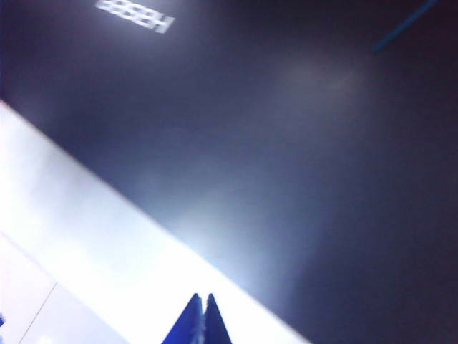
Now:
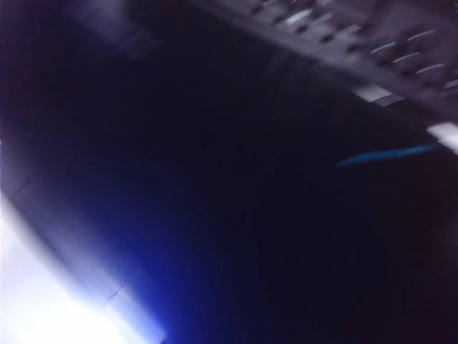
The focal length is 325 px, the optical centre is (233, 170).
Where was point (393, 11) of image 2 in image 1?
out of view
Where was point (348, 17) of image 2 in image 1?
out of view
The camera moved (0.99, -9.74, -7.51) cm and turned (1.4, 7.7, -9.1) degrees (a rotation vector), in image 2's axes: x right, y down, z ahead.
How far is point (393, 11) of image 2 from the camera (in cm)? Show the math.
Same point in image 1: out of view, so can't triangulate
Estimated depth ≈ 24.7 cm
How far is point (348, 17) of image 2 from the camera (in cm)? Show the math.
Same point in image 1: out of view, so can't triangulate
Estimated depth ≈ 25.9 cm
